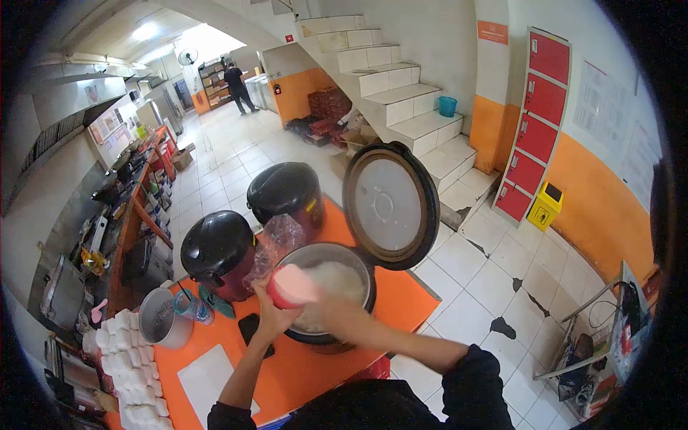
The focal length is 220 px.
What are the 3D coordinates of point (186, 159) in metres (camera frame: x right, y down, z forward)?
(-2.945, -1.101, 3.683)

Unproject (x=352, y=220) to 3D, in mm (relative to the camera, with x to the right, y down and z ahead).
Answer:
(52, 17, 543)

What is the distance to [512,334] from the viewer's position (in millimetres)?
982

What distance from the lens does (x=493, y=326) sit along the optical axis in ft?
3.614

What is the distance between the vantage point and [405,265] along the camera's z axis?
1.381 ft

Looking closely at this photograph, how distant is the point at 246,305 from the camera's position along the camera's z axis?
66.7 cm

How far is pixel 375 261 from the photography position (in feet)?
1.616

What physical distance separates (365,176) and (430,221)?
19.1 cm

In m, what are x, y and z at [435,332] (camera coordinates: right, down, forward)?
(0.680, 0.773, 1.171)

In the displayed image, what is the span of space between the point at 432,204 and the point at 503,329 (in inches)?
59.88

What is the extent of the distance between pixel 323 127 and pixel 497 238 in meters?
2.681

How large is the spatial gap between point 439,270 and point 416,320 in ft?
3.602

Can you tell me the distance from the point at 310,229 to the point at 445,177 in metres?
1.489

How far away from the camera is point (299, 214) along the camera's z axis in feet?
2.380

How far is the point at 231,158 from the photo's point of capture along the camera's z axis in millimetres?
3450

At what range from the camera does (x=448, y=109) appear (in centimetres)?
191.6

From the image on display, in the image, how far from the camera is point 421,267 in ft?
5.185

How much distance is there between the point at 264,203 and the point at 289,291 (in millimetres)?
381
